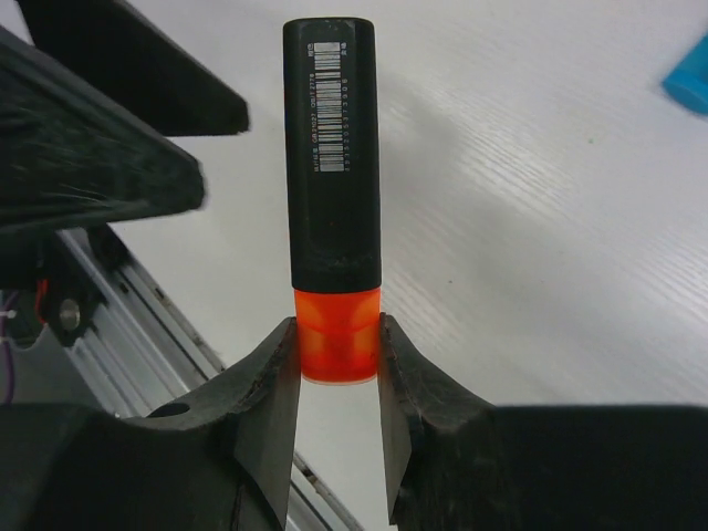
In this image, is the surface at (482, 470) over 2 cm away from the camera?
yes
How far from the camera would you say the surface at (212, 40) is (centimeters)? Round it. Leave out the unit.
33
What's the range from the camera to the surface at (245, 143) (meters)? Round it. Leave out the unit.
0.31
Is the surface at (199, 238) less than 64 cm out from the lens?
yes
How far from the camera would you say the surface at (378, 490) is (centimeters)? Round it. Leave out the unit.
27
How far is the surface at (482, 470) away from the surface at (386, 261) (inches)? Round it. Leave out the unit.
9
